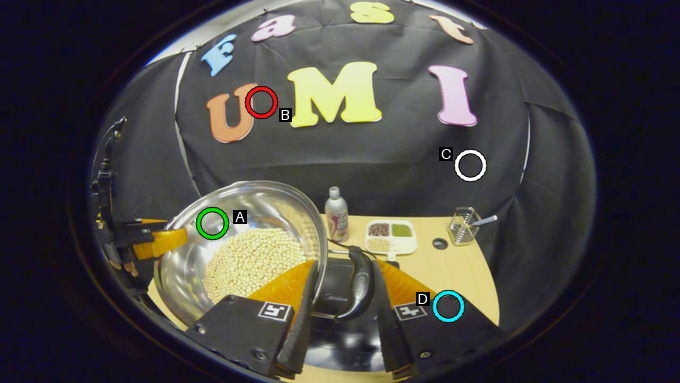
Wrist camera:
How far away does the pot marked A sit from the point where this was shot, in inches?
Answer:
9.2 inches
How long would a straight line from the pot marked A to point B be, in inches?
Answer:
24.8 inches
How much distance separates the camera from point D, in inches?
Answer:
2.2 inches
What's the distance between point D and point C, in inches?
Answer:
28.5 inches
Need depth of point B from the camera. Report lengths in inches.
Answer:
22.8 inches
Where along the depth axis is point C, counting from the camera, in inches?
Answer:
21.7 inches
